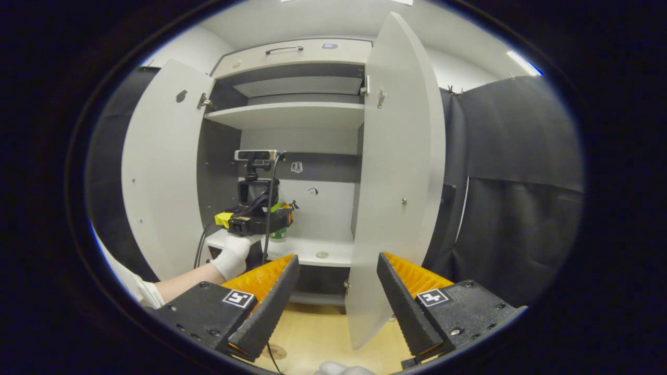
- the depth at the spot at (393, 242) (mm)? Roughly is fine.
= 173
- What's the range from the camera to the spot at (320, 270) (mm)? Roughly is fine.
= 613
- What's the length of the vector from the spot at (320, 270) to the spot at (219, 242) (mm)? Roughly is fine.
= 407
